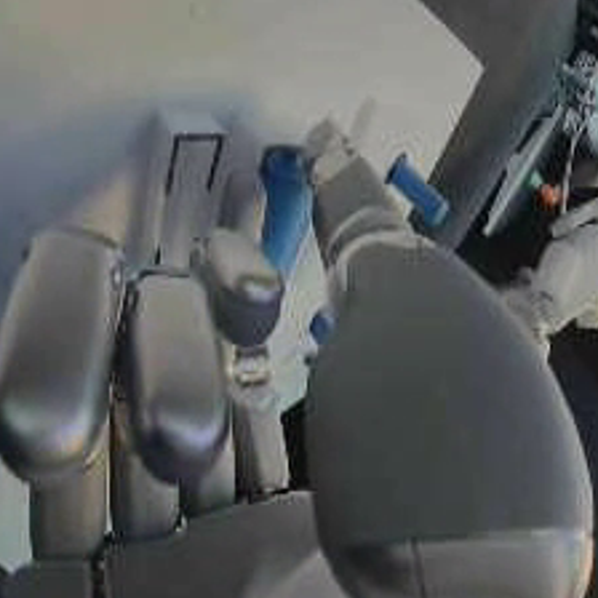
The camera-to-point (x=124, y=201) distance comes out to 11 centimetres.
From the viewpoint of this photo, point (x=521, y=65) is 34 centimetres away.
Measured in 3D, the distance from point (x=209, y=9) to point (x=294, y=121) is 6 centimetres.
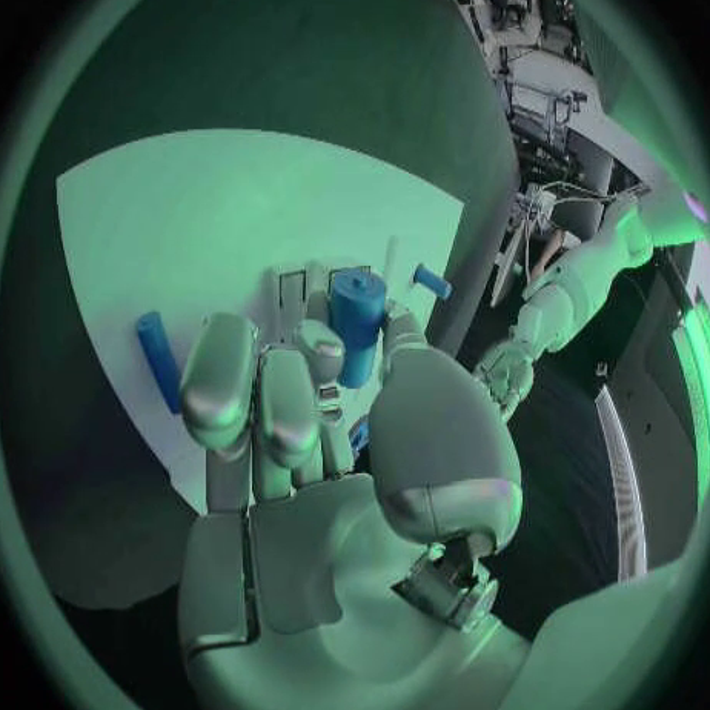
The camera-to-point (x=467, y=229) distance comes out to 30 centimetres.
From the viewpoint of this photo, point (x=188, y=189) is 7 centimetres away.
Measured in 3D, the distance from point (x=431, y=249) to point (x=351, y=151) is 16 centimetres.
